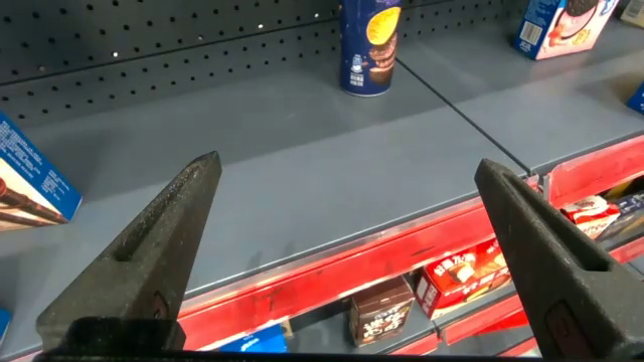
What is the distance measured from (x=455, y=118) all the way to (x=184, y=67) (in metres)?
0.33

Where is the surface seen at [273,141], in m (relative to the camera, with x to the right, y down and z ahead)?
(-0.049, -0.049, 0.343)

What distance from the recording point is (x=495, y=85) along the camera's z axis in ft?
1.31

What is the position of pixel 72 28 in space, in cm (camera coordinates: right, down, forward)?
(-26.1, -17.0, 34.7)

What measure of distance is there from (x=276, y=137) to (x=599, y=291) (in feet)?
0.99

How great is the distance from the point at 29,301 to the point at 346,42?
361 mm

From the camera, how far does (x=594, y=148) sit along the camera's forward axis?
1.094 ft

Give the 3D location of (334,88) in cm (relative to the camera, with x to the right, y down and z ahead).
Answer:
(1.8, -12.1, 40.3)

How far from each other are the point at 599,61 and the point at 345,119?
0.36m

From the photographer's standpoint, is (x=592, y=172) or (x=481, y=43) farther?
(x=481, y=43)

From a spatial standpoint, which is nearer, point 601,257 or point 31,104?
point 601,257

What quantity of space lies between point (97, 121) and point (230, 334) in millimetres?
291

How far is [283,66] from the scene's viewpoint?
0.44 metres

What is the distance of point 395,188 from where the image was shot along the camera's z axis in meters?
0.30

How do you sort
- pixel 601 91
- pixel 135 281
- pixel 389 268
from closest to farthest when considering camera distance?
pixel 135 281 < pixel 389 268 < pixel 601 91

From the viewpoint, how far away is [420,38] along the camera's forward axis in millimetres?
474

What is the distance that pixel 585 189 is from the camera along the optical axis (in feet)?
1.15

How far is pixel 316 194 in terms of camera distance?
295 millimetres

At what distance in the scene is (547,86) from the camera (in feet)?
1.30

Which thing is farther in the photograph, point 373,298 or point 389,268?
point 373,298

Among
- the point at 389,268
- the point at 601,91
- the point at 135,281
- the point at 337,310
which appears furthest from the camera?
the point at 337,310

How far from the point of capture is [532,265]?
93 millimetres

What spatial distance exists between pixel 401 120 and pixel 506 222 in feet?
0.89
